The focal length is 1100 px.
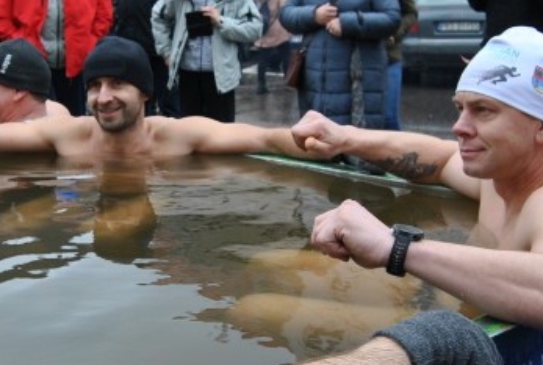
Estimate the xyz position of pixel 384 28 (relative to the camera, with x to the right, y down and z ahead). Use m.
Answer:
(0.67, -0.92, 6.73)

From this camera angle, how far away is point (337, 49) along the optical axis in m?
6.88

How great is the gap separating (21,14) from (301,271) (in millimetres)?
4791

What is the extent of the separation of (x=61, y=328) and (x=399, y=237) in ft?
3.53

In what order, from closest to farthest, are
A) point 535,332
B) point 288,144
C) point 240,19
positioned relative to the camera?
1. point 535,332
2. point 288,144
3. point 240,19

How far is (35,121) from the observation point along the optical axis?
546cm

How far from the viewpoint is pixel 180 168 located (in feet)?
16.5

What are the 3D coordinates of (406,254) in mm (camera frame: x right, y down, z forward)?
(313, 169, 2619)

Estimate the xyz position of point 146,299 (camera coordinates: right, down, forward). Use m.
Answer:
(-0.39, 0.36, 3.37)

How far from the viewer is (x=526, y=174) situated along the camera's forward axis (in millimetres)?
3017

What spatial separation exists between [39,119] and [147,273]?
81.8 inches

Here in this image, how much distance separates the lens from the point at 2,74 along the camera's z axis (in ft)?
18.3

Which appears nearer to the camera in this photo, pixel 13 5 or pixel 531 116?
pixel 531 116

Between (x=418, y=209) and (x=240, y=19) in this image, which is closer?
(x=418, y=209)

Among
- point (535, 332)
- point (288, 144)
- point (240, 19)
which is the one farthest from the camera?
point (240, 19)

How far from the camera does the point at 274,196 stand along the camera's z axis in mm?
4472

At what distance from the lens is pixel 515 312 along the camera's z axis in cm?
236

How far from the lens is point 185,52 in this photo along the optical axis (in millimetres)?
7531

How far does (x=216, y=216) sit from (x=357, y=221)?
5.39ft

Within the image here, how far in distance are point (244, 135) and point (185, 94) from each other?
2769mm

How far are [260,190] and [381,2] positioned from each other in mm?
2584

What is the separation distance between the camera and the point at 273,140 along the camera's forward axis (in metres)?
4.87

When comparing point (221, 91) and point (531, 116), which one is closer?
point (531, 116)
